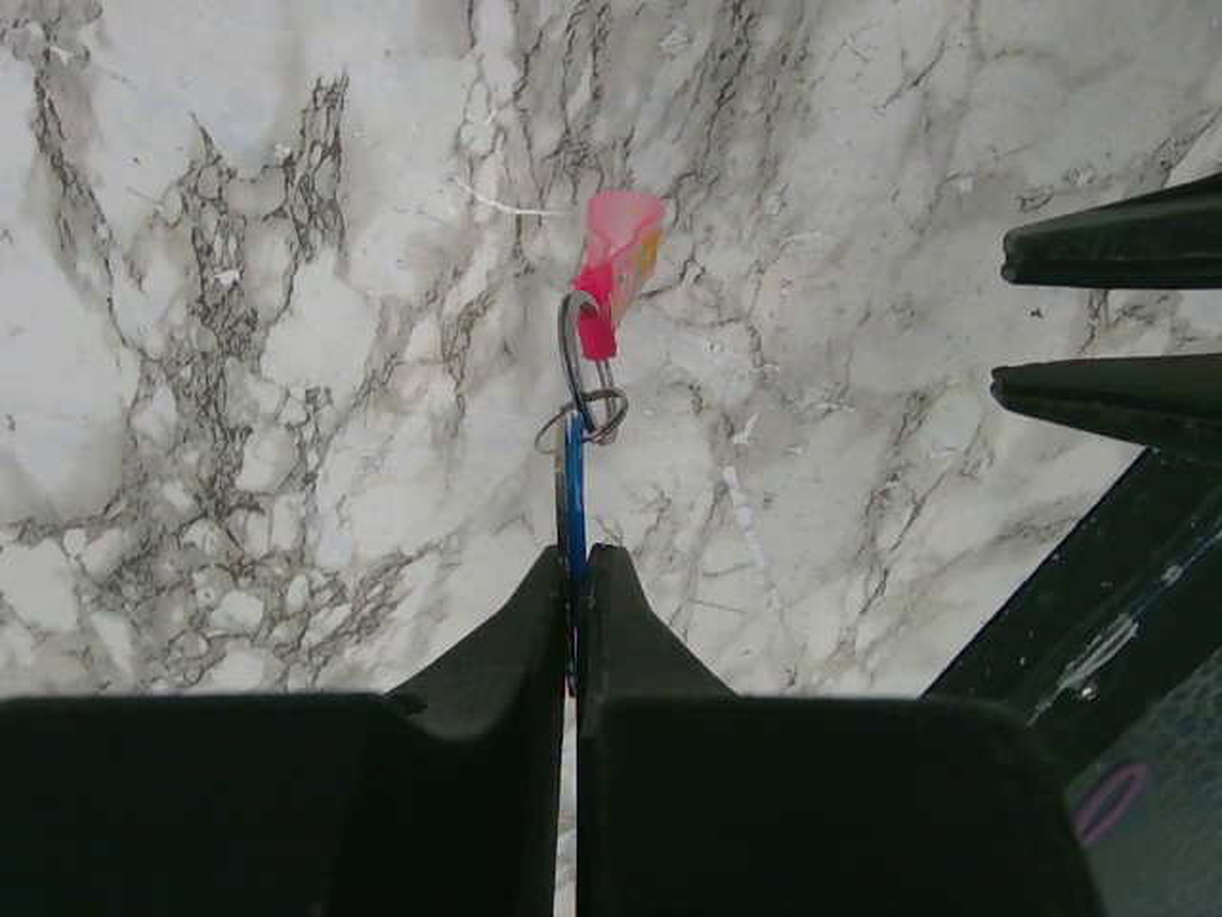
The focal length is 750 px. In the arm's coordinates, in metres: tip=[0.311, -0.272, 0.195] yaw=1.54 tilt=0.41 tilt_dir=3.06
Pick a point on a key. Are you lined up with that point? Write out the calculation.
Key: pixel (575, 488)
Spot straight below the gripper: (585, 319)
Offset right in the image ≈ -0.001 m
Offset up in the image ≈ 0.021 m (as if seen from straight overhead; perspective puts the point's pixel below the landing spot)
Image right, in the arm's axes = (cos(yaw), sin(yaw)) = (cos(1.54), sin(1.54)) = (0.031, 1.000)
Image up, in the arm's axes = (-sin(yaw), cos(yaw)) = (-1.000, 0.031)
Move = offset right × image right + offset up × image up = -0.001 × (0.031, 1.000) + 0.021 × (-1.000, 0.031) = (-0.021, 0.000) m
New position = tip + move = (0.311, -0.272) + (-0.021, 0.000) = (0.290, -0.272) m
Distance to move = √((-0.021)² + 0.000²) = 0.021 m
Lined up (within 0.02 m)? 0.021 ≥ 0.02, so no
